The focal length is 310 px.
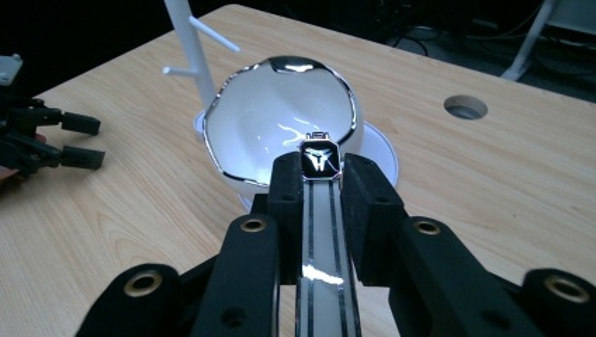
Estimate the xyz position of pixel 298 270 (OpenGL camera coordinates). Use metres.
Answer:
(0.000, -0.027, -0.081)

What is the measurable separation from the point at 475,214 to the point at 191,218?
268mm

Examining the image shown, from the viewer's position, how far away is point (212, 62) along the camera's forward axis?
502 millimetres

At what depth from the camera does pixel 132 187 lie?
33.6 cm

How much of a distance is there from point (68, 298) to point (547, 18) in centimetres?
176.8

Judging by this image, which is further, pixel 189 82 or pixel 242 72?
pixel 189 82

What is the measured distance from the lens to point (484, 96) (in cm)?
38.4

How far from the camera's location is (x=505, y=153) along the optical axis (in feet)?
1.05

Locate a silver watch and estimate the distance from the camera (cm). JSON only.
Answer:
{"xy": [321, 156], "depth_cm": 12.4}

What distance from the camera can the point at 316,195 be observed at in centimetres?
10.6

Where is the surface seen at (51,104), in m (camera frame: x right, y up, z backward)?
(-0.376, 0.097, -0.463)

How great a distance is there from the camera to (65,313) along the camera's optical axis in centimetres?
25.1

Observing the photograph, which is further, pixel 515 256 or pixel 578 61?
pixel 578 61

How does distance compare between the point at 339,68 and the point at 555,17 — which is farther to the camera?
the point at 555,17

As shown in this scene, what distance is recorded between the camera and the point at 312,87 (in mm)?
270

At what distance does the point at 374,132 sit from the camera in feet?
1.11

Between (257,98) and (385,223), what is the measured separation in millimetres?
242

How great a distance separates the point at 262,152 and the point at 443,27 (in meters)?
1.88
